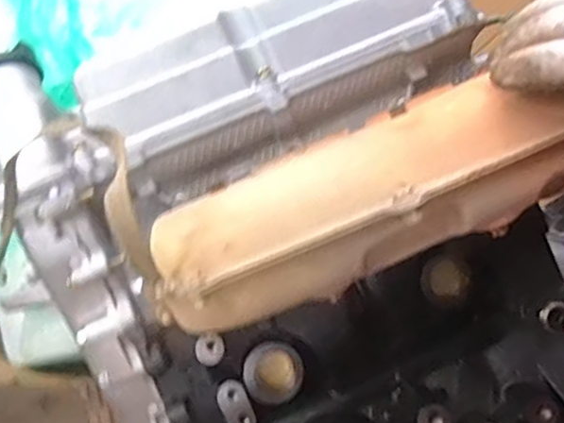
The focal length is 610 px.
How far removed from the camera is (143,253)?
34.6 cm

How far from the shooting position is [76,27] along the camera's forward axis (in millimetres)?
696

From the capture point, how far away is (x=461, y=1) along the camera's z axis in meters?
0.45

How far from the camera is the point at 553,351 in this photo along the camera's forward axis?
493 millimetres

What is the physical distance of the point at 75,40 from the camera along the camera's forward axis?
69.2 centimetres

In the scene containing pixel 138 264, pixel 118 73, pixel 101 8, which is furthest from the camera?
pixel 101 8

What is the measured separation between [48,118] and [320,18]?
21.3 cm

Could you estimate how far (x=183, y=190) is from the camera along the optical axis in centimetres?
45.5

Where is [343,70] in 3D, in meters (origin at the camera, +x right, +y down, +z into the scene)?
(0.045, -0.106, 0.453)

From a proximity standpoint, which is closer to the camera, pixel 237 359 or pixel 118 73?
pixel 118 73

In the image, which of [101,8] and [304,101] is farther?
[101,8]

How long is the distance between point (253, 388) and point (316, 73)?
242 mm

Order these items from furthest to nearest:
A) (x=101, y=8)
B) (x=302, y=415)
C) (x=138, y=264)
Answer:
(x=101, y=8), (x=302, y=415), (x=138, y=264)

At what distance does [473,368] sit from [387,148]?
0.22 m

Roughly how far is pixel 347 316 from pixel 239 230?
0.16 meters

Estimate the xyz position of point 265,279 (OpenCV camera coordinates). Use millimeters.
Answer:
(-10, 38, 358)

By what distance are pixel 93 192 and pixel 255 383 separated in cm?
19.4

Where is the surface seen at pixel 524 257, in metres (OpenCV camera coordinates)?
(0.188, 0.034, 0.496)

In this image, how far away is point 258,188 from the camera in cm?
37.1

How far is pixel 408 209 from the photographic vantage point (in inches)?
13.18

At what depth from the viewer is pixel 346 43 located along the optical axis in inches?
18.29

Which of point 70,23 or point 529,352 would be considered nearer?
point 529,352

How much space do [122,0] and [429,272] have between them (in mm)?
466
